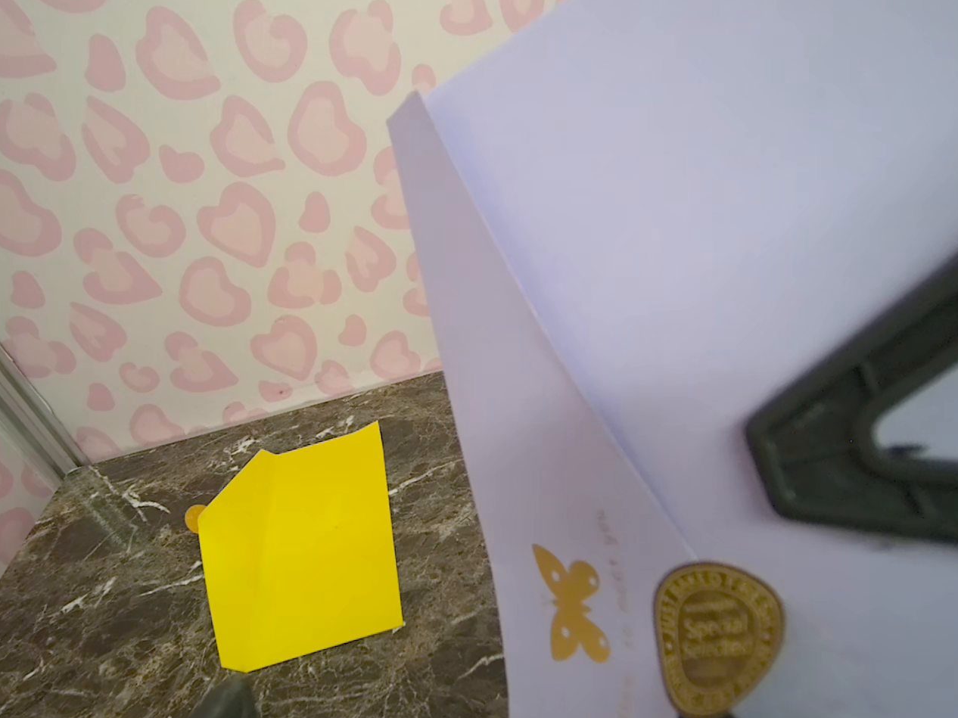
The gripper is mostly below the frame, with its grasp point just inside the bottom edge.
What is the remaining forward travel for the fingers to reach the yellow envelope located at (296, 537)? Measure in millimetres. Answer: 275 millimetres in the pointing direction.
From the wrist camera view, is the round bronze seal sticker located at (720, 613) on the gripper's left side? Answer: No
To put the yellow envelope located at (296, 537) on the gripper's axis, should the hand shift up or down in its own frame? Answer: In the tool frame, pointing straight at the yellow envelope located at (296, 537) requires the gripper to move down.
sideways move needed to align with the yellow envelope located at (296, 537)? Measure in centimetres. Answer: For the yellow envelope located at (296, 537): 13.2 centimetres left.
